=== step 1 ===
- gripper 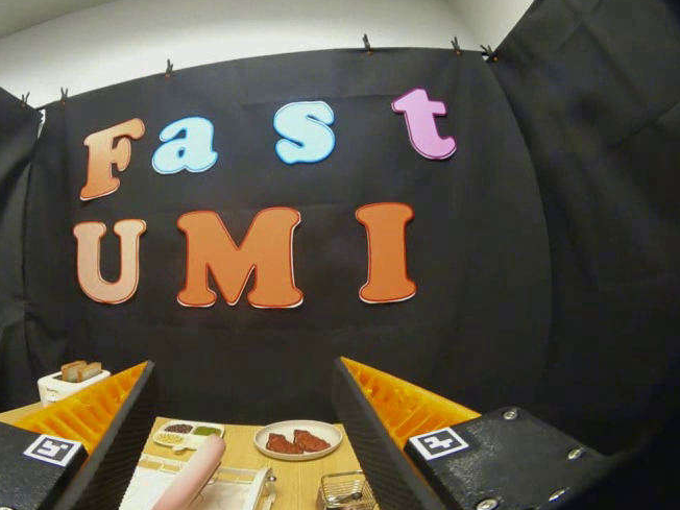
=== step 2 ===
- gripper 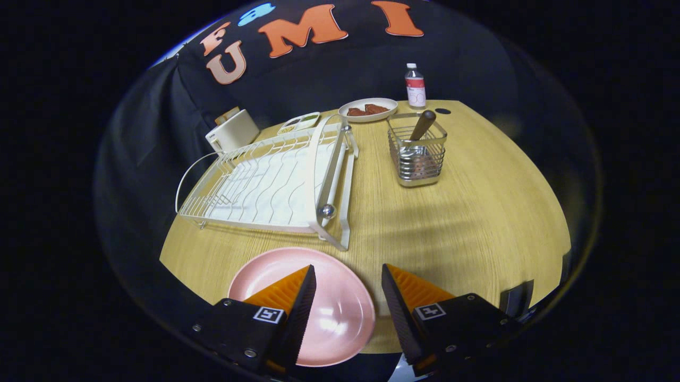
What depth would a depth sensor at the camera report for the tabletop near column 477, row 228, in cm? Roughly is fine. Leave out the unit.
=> 19
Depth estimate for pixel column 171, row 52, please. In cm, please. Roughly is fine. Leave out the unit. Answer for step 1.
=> 115
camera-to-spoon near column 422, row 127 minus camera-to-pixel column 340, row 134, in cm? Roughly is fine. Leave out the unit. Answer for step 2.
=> -13
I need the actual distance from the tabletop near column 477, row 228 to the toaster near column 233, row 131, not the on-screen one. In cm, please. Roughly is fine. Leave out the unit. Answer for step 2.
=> 71
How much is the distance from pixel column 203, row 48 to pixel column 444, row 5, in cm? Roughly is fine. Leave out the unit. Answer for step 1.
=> 156
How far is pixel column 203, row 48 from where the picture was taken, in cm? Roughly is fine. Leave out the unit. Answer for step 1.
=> 118
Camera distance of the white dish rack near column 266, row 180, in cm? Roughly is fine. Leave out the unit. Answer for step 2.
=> 36
